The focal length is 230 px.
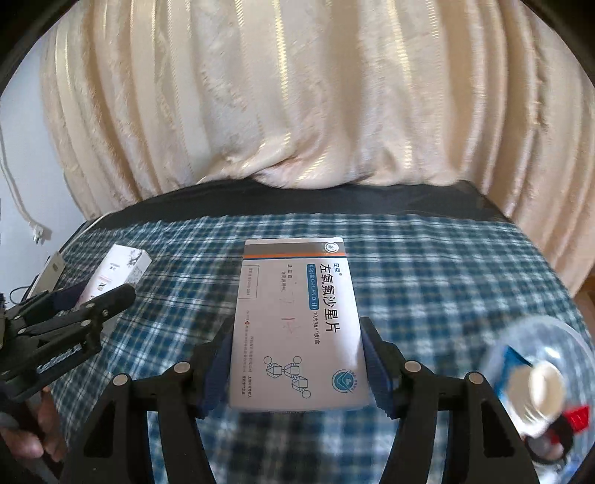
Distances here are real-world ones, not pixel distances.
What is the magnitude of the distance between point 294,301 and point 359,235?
0.615ft

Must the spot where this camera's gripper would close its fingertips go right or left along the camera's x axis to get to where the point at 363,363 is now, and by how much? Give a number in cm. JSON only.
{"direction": "right", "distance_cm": 2.6}

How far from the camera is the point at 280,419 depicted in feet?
0.438

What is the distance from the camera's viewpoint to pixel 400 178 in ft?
1.202

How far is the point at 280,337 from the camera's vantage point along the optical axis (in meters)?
0.097

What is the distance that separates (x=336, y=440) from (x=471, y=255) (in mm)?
252

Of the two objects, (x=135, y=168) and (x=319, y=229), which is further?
(x=135, y=168)

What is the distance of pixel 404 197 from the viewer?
338 mm

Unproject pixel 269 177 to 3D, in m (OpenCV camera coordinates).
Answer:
(-0.053, -0.150, 0.392)

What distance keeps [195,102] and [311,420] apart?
1.578ft

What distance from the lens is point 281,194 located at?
1.227ft

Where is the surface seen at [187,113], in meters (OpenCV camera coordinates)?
(-0.209, -0.277, 0.329)

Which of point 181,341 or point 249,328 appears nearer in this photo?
point 249,328

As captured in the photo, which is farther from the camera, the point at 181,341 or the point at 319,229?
the point at 319,229

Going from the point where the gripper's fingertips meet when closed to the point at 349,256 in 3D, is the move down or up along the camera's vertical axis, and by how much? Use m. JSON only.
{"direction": "up", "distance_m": 0.041}

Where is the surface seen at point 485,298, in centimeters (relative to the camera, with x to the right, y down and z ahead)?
(19.4, 3.8, 17.9)

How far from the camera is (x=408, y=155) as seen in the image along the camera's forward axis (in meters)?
0.348

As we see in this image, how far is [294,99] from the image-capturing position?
0.324 m

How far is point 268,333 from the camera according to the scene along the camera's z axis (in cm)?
9.9

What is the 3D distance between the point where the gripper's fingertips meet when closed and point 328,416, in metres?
0.073

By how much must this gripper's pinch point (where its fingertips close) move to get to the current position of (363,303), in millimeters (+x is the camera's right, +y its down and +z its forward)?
(57, 2, 70)

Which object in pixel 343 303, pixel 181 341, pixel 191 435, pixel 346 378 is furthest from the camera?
pixel 181 341

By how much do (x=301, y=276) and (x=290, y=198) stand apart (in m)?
0.264

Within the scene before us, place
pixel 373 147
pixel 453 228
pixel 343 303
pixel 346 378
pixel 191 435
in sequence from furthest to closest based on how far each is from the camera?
pixel 373 147, pixel 453 228, pixel 343 303, pixel 346 378, pixel 191 435

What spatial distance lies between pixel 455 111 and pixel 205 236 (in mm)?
502

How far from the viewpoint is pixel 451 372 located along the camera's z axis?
0.138 meters

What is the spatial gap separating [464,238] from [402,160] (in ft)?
0.608
